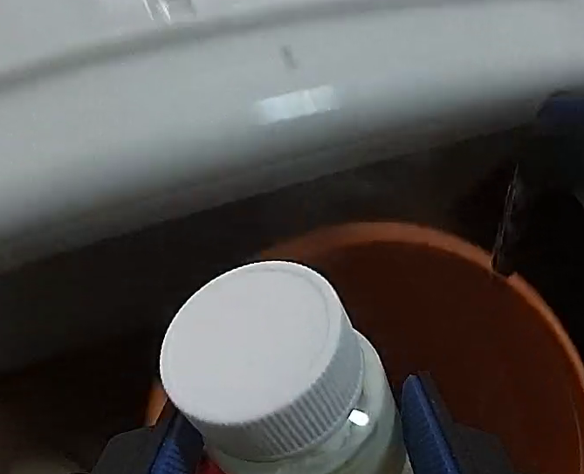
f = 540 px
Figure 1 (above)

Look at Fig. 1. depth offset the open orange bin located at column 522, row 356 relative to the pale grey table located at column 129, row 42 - 8.6 cm
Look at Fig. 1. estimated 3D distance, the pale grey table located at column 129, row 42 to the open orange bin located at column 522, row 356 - 27.3 cm
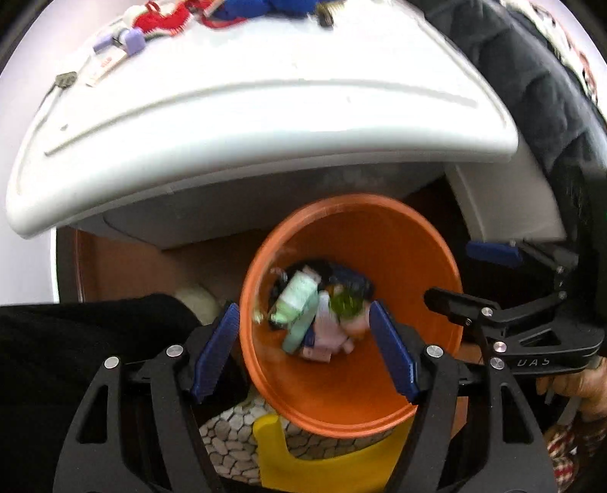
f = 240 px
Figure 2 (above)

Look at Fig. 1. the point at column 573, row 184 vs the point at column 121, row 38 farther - the point at column 121, row 38
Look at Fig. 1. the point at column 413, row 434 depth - 10.8 cm
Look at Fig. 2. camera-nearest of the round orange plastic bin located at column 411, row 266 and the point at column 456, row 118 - the point at column 456, row 118
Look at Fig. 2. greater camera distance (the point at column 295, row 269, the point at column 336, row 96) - the point at column 295, row 269
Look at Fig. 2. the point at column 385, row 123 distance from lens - 14.3 cm
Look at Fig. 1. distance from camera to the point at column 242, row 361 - 9.8 cm
